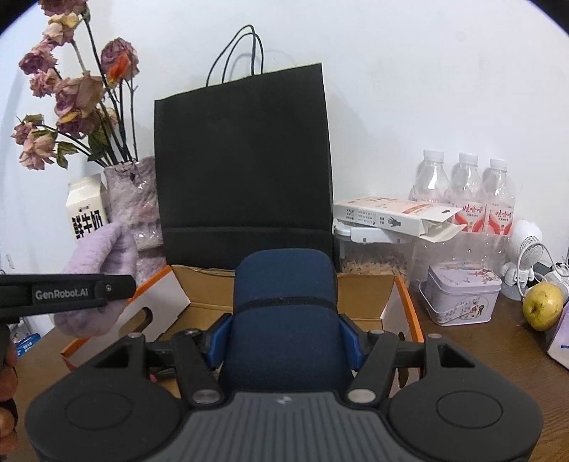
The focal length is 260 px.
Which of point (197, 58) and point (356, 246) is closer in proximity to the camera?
point (356, 246)

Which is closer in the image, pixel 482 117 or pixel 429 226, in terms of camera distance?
pixel 429 226

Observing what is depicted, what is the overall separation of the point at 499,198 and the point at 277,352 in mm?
421

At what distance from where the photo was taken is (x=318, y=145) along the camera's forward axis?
0.28 meters

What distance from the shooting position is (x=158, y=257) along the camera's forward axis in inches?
16.31

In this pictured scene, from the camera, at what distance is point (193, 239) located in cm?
36.6

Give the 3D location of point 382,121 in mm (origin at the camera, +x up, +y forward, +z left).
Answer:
(209, 351, -150)

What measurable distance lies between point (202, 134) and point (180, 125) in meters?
0.04

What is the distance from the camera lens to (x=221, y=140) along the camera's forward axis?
30.7 centimetres

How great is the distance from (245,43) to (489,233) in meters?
0.51

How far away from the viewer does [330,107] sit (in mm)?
361

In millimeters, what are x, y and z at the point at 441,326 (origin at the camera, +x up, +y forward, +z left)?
(-95, 304, -211)

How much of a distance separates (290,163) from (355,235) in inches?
4.58

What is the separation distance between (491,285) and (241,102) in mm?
402

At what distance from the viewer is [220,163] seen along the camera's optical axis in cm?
31.9

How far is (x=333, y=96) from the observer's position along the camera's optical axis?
35.2 centimetres

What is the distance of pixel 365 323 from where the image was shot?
33.2 cm

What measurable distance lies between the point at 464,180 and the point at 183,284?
47.1cm

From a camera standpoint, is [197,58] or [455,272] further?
[197,58]

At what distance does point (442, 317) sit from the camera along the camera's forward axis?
0.30 m

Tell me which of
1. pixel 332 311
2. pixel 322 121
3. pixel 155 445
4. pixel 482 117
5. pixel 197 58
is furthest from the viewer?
pixel 197 58

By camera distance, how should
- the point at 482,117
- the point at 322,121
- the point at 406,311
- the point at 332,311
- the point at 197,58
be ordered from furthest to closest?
the point at 197,58 > the point at 482,117 > the point at 322,121 > the point at 406,311 > the point at 332,311

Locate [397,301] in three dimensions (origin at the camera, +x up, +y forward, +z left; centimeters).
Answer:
(-5.2, 28.1, -12.9)
